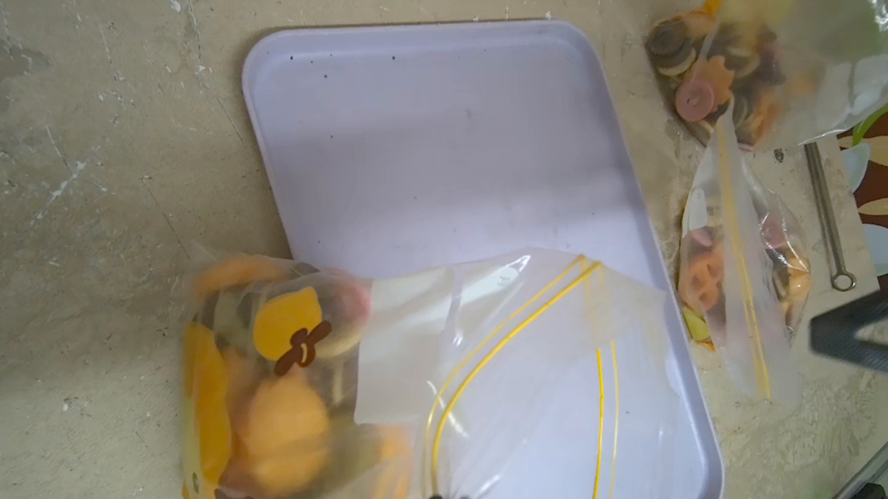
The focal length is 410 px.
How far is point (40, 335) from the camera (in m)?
0.183
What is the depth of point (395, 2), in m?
0.275
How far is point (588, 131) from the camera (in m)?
0.329
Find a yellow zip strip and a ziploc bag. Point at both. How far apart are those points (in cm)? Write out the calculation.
Yellow zip strip: at (598, 439), depth ≈ 29.7 cm
Ziploc bag: at (744, 268), depth ≈ 27.5 cm
Offset across the image ≈ 14.7 cm
Depth offset = 29.7 − 27.5 = 2.2 cm
Straight-line distance = √(offset across the image² + depth offset²) = √(14.7² + 2.2²) = 14.9 cm
